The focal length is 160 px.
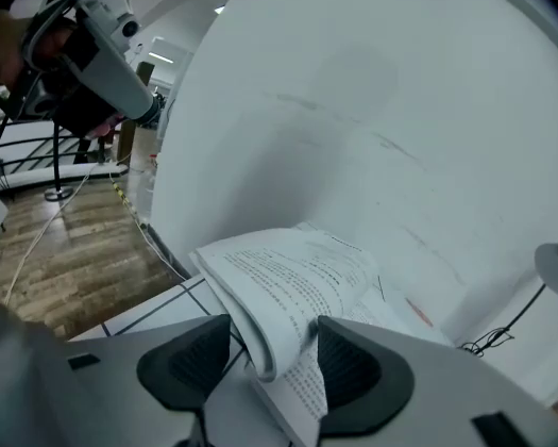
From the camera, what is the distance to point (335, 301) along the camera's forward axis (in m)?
0.139

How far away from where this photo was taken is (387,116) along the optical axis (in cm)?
33.8

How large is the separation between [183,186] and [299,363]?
0.835 m

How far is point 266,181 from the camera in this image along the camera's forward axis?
514 millimetres

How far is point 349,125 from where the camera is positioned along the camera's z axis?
15.14 inches

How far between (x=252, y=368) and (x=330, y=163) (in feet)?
1.499

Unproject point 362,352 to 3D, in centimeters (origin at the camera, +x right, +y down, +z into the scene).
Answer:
(3.2, 4.7, 4.6)

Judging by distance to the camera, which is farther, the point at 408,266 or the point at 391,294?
the point at 408,266

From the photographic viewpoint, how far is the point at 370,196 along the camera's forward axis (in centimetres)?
39.0

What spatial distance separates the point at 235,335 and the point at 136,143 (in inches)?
157.16

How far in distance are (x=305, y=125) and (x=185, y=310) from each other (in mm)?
507

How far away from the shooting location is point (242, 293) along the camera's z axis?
119 millimetres

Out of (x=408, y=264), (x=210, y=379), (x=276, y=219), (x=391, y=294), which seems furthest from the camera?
(x=276, y=219)

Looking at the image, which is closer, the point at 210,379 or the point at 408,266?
the point at 210,379

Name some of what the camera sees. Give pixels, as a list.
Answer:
- wall [353, 95]

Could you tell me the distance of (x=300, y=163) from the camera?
0.458 m

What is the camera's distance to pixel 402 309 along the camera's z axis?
29.1 cm

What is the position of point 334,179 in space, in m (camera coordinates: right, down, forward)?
(0.150, -0.121, 0.424)
